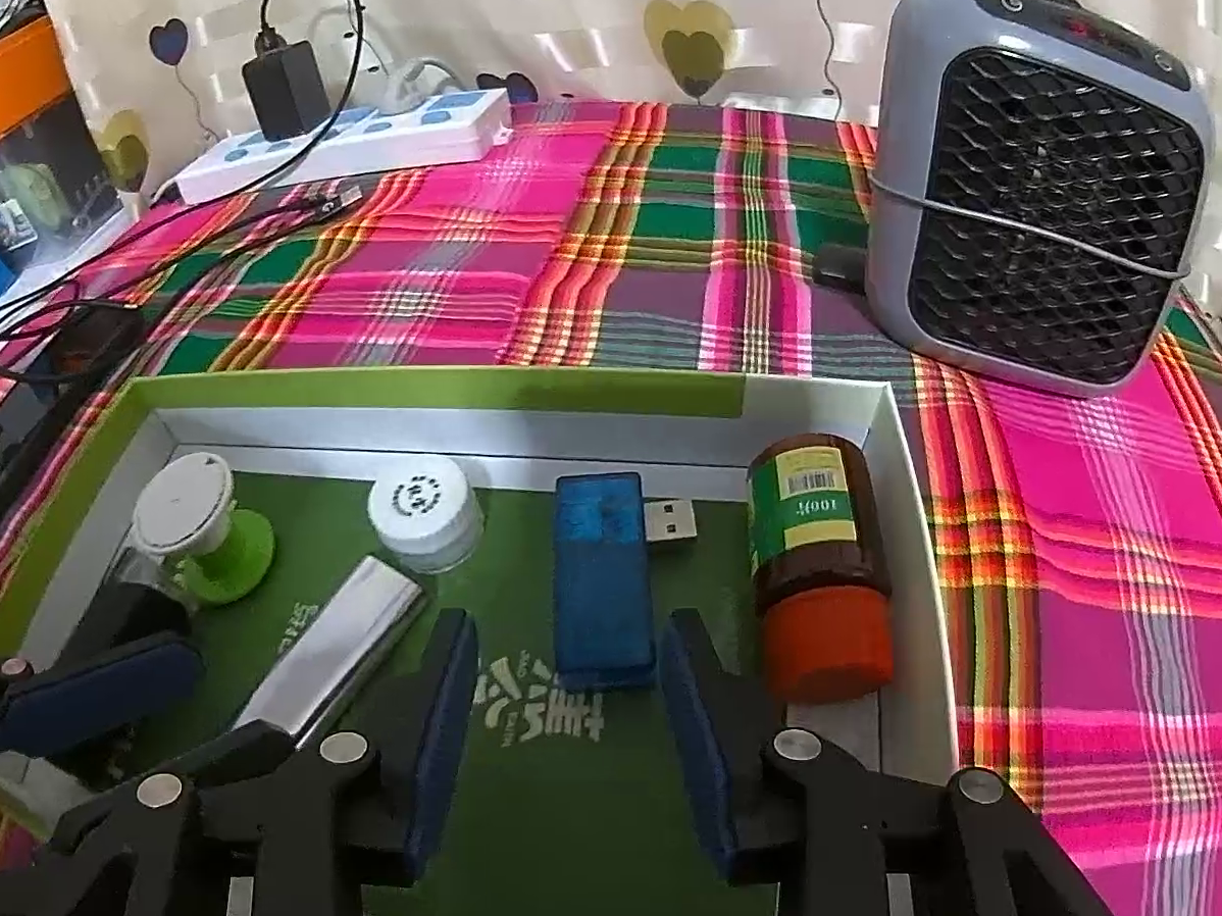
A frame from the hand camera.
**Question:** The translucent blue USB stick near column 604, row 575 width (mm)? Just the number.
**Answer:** 22

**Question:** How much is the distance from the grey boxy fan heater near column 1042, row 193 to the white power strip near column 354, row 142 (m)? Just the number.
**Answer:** 0.366

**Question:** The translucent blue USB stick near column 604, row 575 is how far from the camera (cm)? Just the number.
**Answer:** 14.0

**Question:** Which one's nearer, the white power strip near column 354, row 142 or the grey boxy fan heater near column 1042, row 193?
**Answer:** grey boxy fan heater

